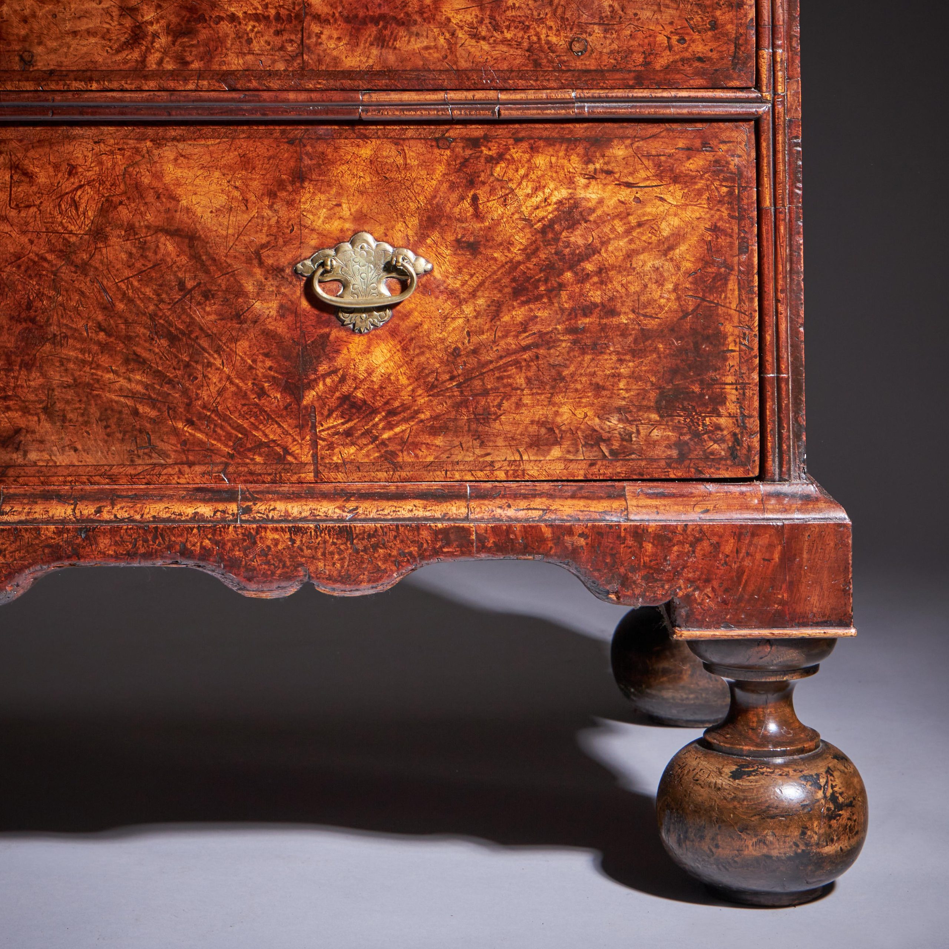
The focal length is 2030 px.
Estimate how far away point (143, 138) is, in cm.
127.8
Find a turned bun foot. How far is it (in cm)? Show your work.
Position in the image: (763, 786)
Edge pixels: (759, 641), (767, 905)
Span in the image = √((767 - 759)² + (905 - 641)²) = 264 px
Physical span ≈ 17.0 cm
Depth = focal length × physical span / span in the image = 2030 × 17.0 / 264 = 130.7 cm
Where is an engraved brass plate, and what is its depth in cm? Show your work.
Position in the image: (363, 278)
Edge pixels: (295, 273), (431, 268)
Span in the image = √((431 - 295)² + (273 - 268)²) = 136 px
Physical span ≈ 8.6 cm
Depth = focal length × physical span / span in the image = 2030 × 8.6 / 136 = 128.4 cm
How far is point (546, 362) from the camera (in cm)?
128.9
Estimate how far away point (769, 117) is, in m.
1.270
